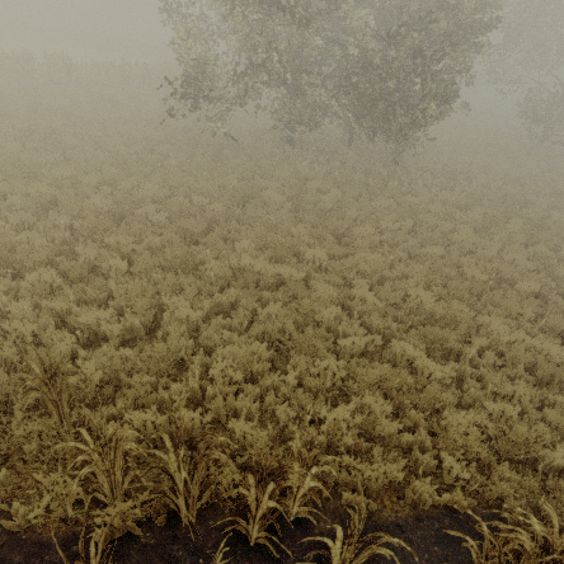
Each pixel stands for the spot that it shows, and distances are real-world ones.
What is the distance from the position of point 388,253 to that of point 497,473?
646cm

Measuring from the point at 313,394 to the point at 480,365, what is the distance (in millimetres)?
3482

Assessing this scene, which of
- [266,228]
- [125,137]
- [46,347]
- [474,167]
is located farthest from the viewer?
[474,167]

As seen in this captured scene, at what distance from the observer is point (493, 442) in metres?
5.73

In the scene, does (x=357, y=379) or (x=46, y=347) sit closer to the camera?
(x=357, y=379)

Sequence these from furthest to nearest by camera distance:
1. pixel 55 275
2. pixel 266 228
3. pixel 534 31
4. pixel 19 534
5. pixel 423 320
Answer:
1. pixel 534 31
2. pixel 266 228
3. pixel 423 320
4. pixel 55 275
5. pixel 19 534

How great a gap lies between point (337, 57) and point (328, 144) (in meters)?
4.86

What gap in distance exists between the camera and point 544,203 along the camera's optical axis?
17.6 metres

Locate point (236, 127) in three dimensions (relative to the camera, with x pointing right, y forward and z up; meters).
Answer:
(-2.36, 22.81, 8.06)

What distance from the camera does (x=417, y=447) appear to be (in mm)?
5380

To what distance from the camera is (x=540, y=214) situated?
53.1 feet

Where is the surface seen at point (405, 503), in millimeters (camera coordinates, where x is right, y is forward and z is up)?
(1623, 4981, -2907)

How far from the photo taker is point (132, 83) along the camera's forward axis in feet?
110

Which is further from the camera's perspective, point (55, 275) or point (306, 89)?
point (306, 89)

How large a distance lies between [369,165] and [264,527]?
16565 millimetres

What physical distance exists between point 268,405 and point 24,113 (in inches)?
753

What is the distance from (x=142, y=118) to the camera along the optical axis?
21.8 meters

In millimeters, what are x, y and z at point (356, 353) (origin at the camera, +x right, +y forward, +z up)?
(1357, 7249, -1332)

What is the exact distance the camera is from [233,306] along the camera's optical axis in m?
8.40

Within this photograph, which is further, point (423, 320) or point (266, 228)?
point (266, 228)

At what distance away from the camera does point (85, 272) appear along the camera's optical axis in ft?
26.5

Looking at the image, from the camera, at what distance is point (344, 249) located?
1078 cm
